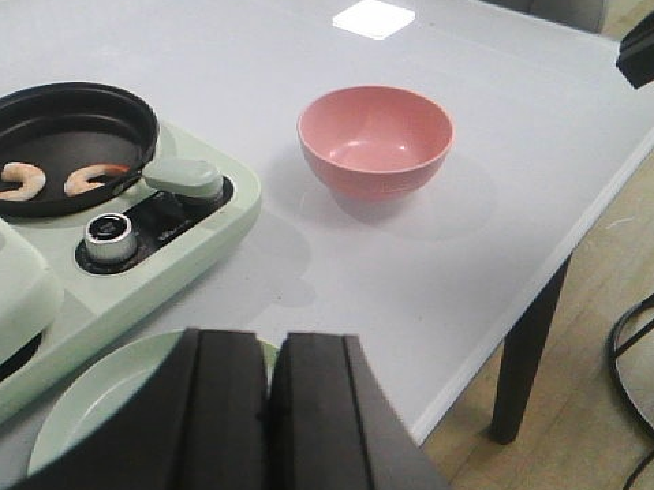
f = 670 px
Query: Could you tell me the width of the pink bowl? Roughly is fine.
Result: 5 inches, roughly.
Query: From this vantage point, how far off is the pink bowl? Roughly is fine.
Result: About 25 inches.
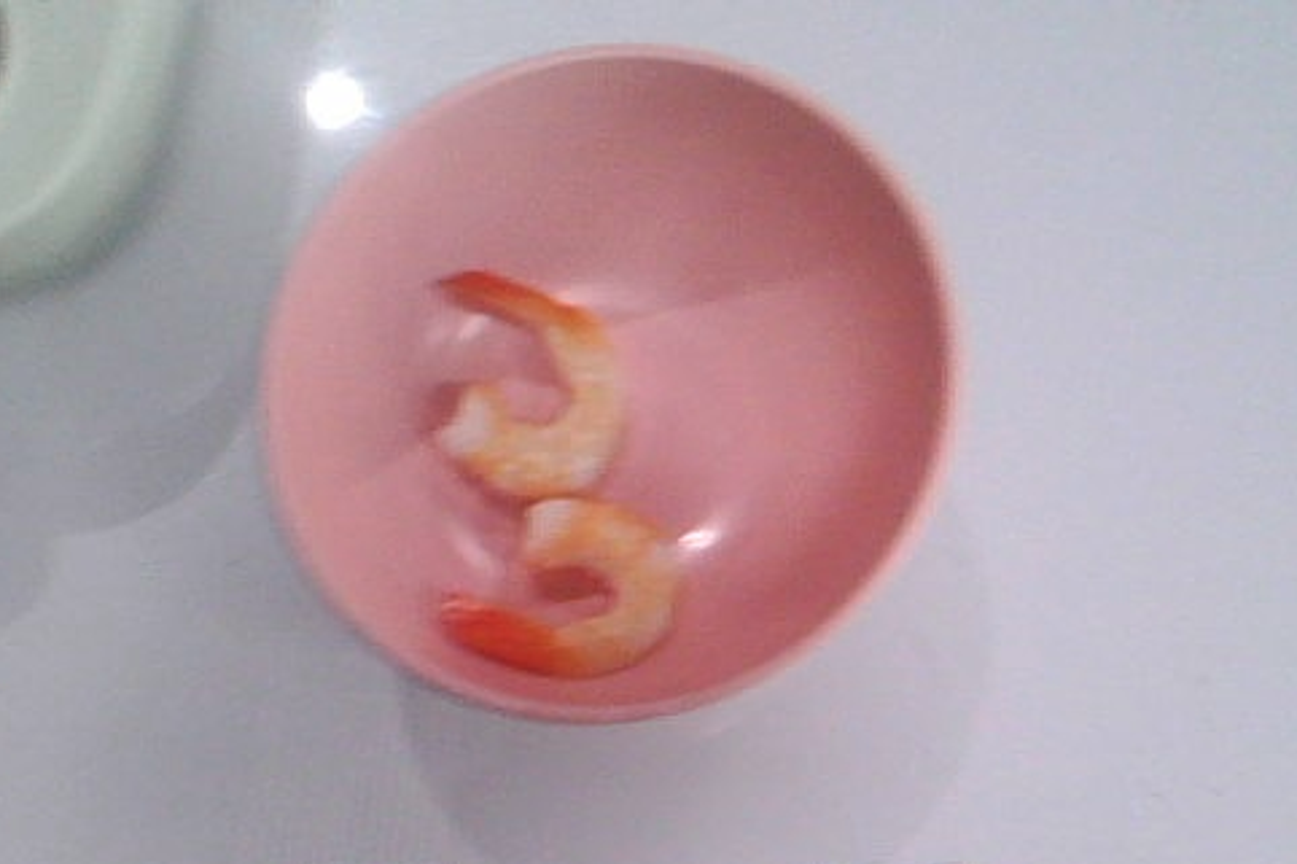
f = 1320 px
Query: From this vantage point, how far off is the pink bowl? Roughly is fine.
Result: About 11 inches.
